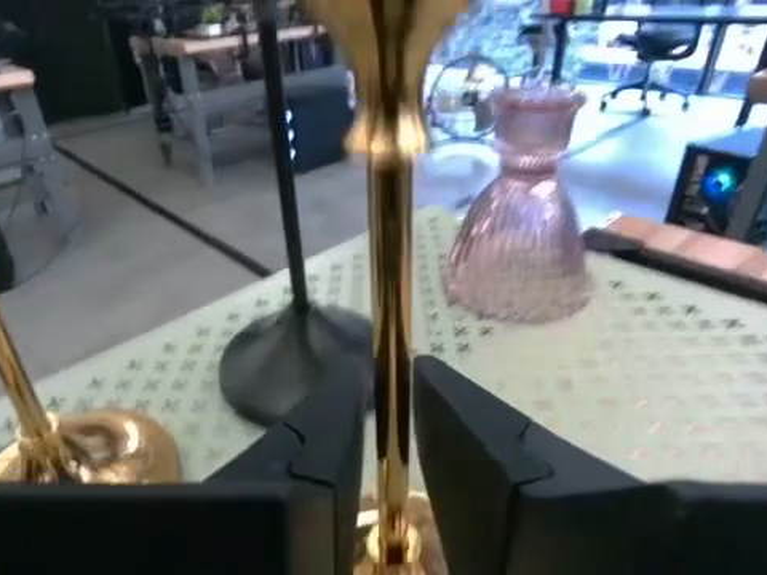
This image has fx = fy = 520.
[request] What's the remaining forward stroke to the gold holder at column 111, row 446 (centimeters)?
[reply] I'd say 4.2 cm.
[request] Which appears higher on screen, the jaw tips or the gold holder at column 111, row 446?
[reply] In the image, the jaw tips appear higher than the gold holder at column 111, row 446.
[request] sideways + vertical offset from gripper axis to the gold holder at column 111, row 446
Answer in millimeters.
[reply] Move 85 mm left and 47 mm down.
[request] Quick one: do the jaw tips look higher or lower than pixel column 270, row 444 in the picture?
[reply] The jaw tips are higher in the picture.
